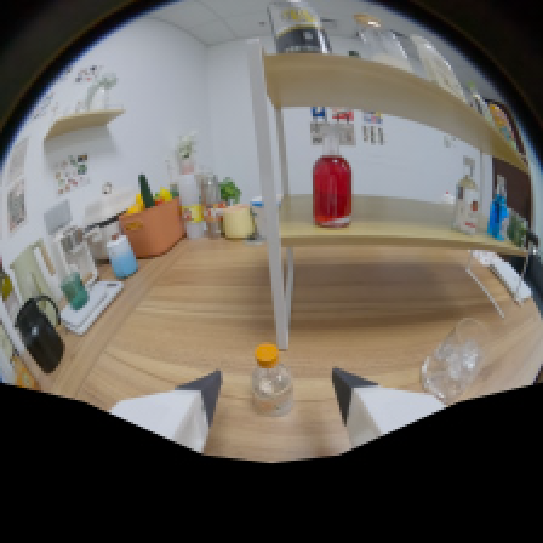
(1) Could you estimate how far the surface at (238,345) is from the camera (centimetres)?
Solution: 28
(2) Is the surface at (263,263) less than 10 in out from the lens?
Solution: no
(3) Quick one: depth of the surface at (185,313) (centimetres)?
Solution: 35
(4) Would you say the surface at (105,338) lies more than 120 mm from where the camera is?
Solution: yes
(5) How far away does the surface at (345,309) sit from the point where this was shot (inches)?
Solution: 13
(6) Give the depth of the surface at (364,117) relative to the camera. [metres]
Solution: 1.40
